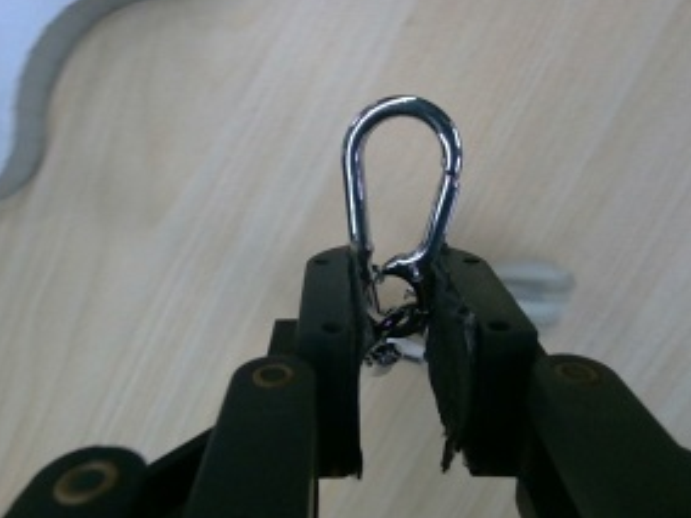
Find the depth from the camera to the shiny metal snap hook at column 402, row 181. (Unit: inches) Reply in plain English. Close to 7.6 inches.
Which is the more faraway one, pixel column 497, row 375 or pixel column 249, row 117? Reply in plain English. Pixel column 249, row 117 is deeper.
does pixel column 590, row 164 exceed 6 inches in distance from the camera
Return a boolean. True
